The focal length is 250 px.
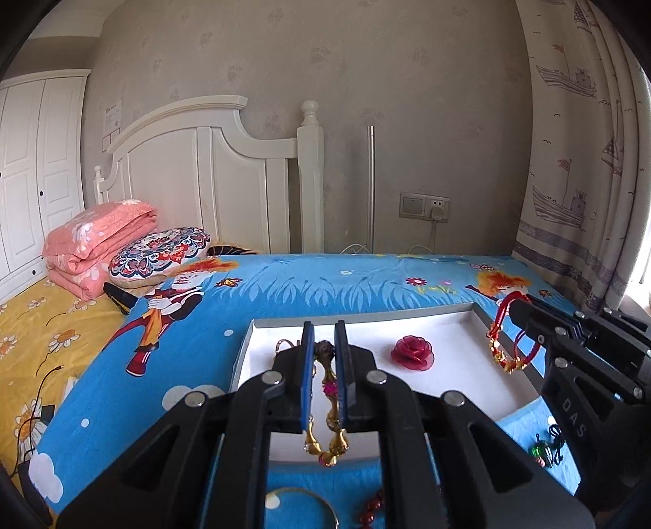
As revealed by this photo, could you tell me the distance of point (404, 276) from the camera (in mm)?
451

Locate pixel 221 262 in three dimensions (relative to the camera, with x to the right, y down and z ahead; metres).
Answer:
(-0.215, -0.011, 0.493)

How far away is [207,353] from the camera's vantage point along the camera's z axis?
265mm

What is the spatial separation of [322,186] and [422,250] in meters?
0.420

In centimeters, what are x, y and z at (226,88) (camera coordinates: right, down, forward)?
(-40.3, -73.1, 77.5)

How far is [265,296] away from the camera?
38.8cm

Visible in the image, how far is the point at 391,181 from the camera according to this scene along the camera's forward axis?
2.596ft

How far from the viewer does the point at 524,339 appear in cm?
25.8

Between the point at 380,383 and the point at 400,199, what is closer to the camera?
the point at 380,383

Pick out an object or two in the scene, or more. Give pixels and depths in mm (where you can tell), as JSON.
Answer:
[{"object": "white shallow tray", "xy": [440, 379], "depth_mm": 223}, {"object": "patterned pillow", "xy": [161, 252], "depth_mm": 614}, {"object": "folded pink quilt", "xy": [98, 244]}, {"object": "gold bead bracelet", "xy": [331, 422]}]

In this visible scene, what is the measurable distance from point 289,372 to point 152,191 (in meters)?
1.298

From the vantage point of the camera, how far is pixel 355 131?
753 mm

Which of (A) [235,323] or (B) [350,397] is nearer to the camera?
(B) [350,397]

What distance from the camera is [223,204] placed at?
0.919m

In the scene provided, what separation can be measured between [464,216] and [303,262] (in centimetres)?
62.0

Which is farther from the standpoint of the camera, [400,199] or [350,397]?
[400,199]

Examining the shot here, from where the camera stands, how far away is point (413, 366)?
0.236 m

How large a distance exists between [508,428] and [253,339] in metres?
0.286
